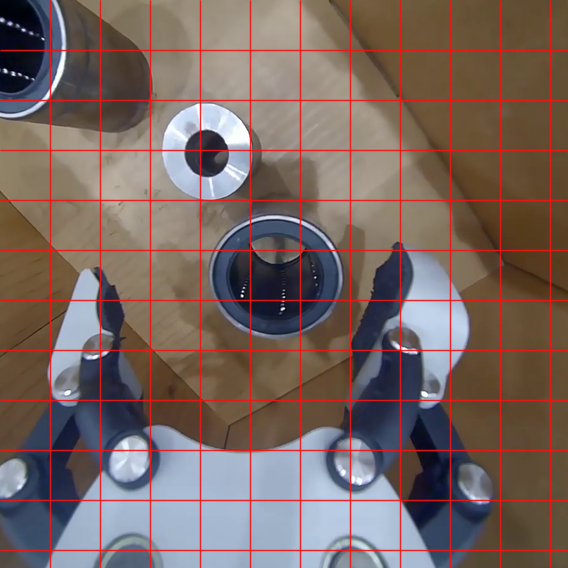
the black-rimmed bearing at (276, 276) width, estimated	2 inches.
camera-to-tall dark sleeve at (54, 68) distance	4 inches.
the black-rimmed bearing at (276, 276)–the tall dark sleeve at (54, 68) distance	5 inches.
